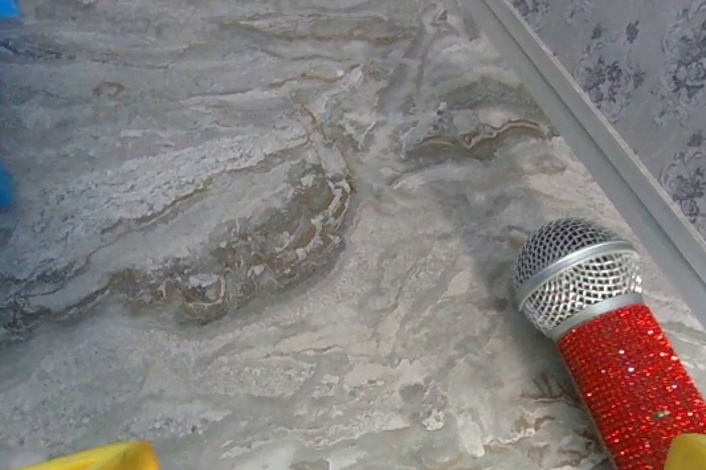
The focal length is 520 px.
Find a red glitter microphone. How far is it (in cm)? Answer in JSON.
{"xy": [579, 276], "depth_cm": 19.1}
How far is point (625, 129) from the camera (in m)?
0.379
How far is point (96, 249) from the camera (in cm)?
21.9
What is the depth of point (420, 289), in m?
0.231
